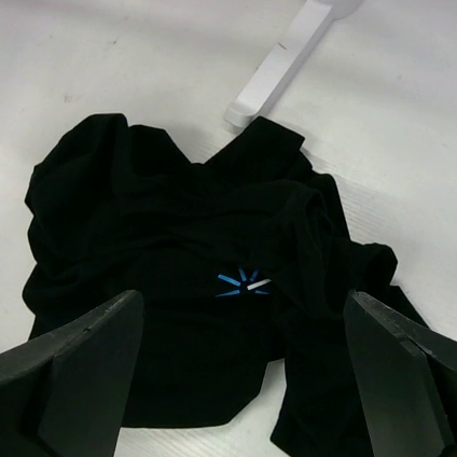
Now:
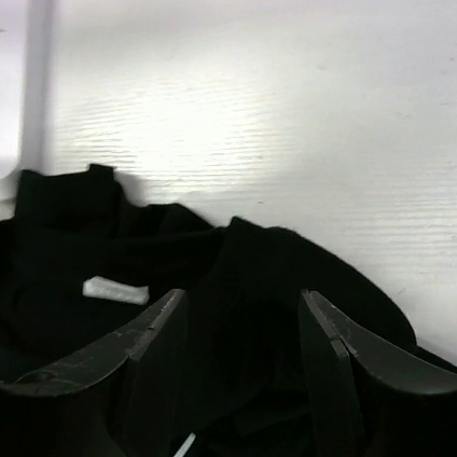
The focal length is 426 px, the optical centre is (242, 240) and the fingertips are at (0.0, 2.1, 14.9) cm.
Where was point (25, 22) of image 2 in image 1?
[299, 50]
